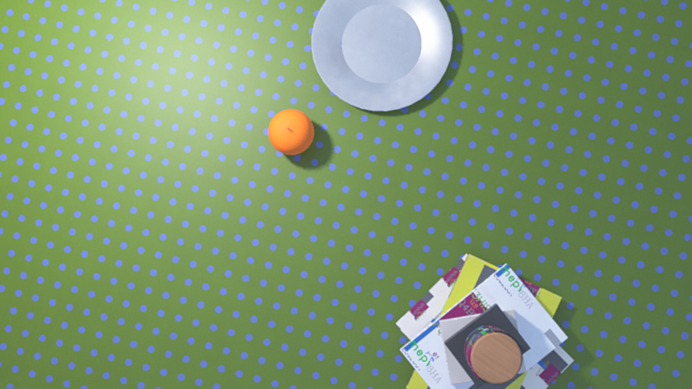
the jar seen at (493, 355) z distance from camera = 1.3 meters.
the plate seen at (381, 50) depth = 1.6 meters.
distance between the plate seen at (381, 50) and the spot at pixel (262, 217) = 0.4 meters.
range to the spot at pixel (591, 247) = 1.5 meters.
